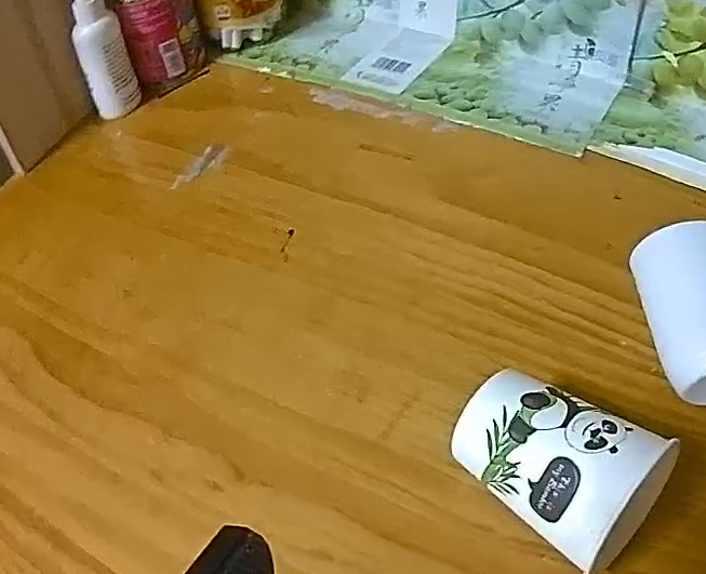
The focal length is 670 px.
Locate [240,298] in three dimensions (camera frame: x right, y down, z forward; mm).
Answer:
(-69, 6, 405)

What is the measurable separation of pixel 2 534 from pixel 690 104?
57.2 centimetres

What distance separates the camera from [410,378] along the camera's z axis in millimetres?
352

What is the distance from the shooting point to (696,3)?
409 mm

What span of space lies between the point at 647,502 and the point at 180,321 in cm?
28.3

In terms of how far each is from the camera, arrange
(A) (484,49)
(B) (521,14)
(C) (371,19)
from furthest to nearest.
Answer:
1. (C) (371,19)
2. (A) (484,49)
3. (B) (521,14)

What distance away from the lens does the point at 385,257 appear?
408 mm

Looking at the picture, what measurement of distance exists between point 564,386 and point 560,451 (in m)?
0.092

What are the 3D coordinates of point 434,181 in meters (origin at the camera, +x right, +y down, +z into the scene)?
(0.053, -0.072, 0.446)

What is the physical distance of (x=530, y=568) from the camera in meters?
0.279

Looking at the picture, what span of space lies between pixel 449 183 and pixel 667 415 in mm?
213

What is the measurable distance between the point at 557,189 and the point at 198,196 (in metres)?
0.252

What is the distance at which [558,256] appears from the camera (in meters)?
0.392

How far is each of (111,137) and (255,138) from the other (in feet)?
0.459

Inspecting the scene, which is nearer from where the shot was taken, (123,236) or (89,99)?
(123,236)

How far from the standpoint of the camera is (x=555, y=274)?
0.383 metres

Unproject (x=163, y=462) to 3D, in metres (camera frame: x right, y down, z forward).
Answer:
(-0.107, 0.090, 0.344)

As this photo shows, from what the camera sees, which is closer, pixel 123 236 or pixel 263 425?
pixel 263 425

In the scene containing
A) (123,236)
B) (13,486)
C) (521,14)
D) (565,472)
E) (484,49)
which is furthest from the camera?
(484,49)

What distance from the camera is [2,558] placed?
32.1 centimetres

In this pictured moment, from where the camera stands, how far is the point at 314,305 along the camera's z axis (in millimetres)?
393

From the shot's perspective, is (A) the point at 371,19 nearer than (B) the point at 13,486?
No

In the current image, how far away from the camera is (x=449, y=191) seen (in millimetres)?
439
